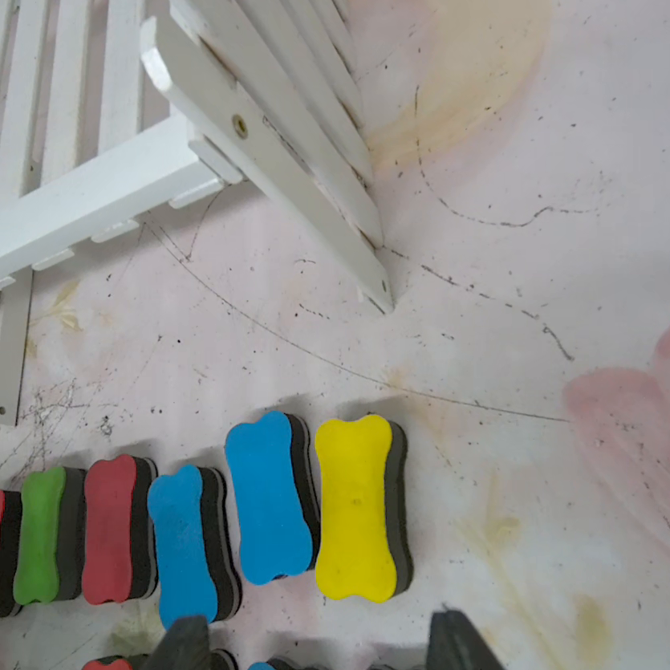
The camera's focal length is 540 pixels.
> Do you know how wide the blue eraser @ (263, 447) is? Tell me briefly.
For the blue eraser @ (263, 447), the width is 3.9 cm.
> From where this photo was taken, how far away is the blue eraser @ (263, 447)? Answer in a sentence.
From the look of it, the blue eraser @ (263, 447) is 26.3 cm from the camera.
